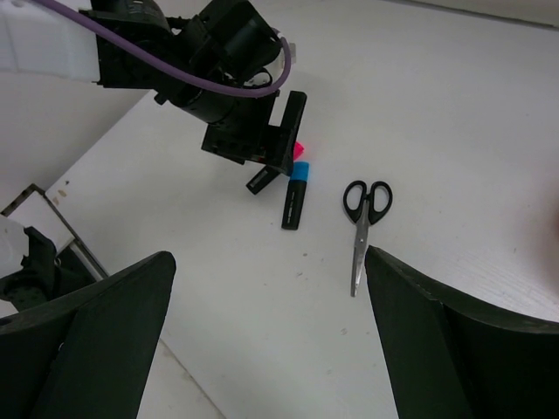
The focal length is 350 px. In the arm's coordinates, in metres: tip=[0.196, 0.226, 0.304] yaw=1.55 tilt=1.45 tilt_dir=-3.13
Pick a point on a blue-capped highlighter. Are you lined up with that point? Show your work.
Blue-capped highlighter: at (300, 175)
Where the gripper would land, going straight down: (354, 362)
Error right in the image ≈ -0.043 m
Error up in the image ≈ 0.250 m
Image right, in the arm's axes = (cos(yaw), sin(yaw)) = (cos(1.55), sin(1.55)) = (0.021, 1.000)
Image up, in the arm's axes = (-sin(yaw), cos(yaw)) = (-1.000, 0.021)
Move = error right × image right + error up × image up = -0.043 × (0.021, 1.000) + 0.250 × (-1.000, 0.021) = (-0.251, -0.038) m
Goal = tip + move = (0.196, 0.226) + (-0.251, -0.038) = (-0.055, 0.188) m
Length of the move = √((-0.251)² + (-0.038)²) = 0.254 m
Lined up (within 0.02 m)? 0.254 ≥ 0.02, so no
